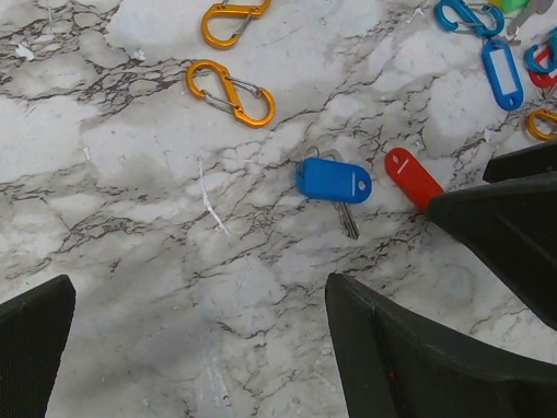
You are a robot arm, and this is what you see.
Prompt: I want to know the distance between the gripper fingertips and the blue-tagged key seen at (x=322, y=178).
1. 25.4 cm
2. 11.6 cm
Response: 2.

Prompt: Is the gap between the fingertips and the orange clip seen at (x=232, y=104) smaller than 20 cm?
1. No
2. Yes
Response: 2.

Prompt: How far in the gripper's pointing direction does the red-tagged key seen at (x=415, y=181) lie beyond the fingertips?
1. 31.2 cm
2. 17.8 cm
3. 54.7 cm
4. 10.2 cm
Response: 4.

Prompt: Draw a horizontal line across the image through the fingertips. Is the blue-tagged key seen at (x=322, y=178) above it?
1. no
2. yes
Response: 2.

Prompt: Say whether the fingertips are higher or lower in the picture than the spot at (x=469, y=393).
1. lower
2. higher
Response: 2.

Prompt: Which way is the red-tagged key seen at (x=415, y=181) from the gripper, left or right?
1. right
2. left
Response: 1.

